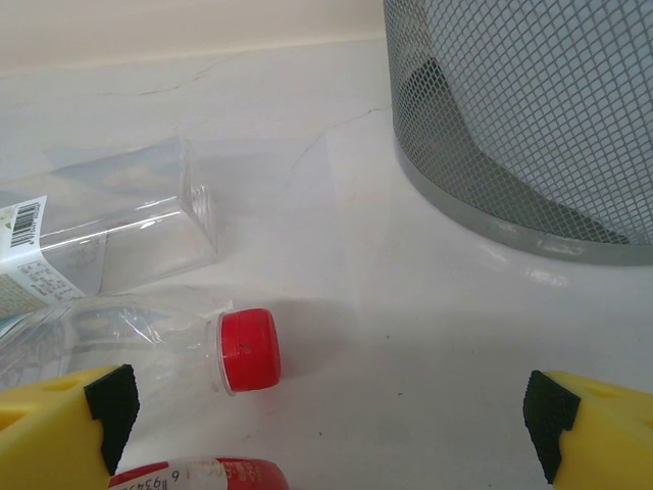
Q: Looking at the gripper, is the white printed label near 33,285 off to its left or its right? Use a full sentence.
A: With the gripper as reference, the white printed label near 33,285 sits to the left.
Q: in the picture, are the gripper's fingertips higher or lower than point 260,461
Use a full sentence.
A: The gripper's fingertips are higher in the picture.
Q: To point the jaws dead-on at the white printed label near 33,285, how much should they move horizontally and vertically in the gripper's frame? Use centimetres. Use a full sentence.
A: The in-plane displacement from the gripper axis to the white printed label near 33,285 amounts to 14.1 centimetres left and 3.0 centimetres down.
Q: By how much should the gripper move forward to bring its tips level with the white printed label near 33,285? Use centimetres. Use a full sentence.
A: The approach-axis offset between the TCP and the white printed label near 33,285 is 9.0 centimetres.
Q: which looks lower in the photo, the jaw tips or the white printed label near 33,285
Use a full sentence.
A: In the photo, the jaw tips appear lower than the white printed label near 33,285.
